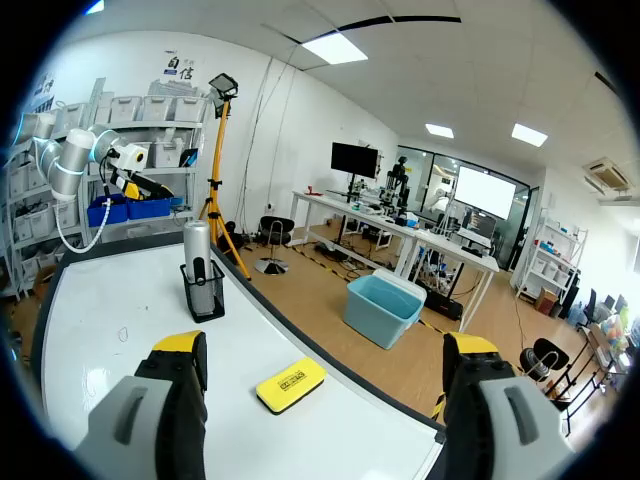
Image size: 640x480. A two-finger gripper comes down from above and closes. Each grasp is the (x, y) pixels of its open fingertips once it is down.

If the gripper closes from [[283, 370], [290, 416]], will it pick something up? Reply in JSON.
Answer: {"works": true}

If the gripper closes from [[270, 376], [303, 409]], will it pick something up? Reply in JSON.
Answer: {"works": true}

